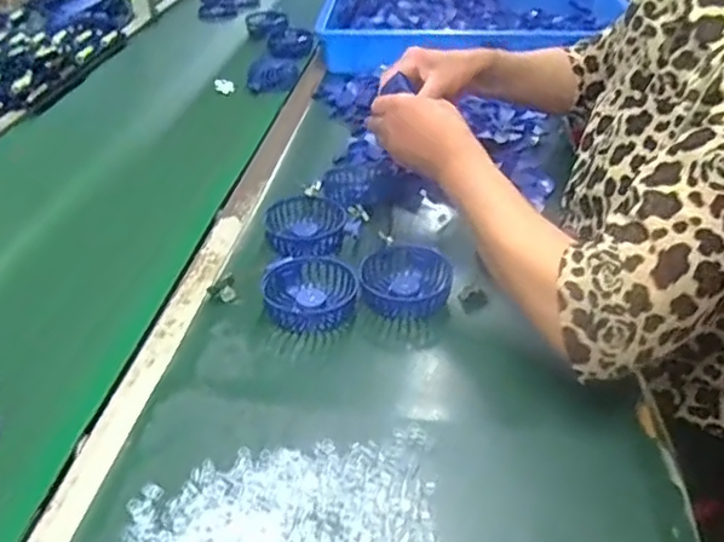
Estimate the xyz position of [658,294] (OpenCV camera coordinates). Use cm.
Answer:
(20.6, 1.6, 47.1)

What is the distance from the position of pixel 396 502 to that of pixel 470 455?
7.5cm

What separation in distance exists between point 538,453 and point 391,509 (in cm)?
12.9

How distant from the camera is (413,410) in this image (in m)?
0.539

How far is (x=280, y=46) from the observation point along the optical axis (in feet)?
4.186

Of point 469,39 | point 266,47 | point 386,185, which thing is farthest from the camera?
point 266,47

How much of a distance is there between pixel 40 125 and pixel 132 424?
2.286ft

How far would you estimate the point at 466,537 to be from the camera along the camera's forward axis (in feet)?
1.483

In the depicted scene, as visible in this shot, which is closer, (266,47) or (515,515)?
(515,515)

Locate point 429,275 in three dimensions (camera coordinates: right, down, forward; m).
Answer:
(0.066, 0.004, 0.667)

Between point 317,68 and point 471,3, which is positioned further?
point 471,3

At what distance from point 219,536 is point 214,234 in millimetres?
394

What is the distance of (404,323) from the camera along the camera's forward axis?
0.623 m

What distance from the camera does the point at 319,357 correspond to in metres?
0.599

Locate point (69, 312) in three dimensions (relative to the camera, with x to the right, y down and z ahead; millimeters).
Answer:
(-433, 62, 1001)

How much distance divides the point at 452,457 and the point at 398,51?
32.41 inches

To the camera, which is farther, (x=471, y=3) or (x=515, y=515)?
(x=471, y=3)

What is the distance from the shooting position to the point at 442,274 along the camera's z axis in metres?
0.661

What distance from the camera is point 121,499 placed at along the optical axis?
0.470 meters

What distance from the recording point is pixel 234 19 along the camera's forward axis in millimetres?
1485

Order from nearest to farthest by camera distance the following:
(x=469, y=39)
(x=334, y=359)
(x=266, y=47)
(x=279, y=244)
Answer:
(x=334, y=359)
(x=279, y=244)
(x=469, y=39)
(x=266, y=47)

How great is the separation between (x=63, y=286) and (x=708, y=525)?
1069 mm

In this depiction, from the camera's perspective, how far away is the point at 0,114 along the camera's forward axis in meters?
1.015
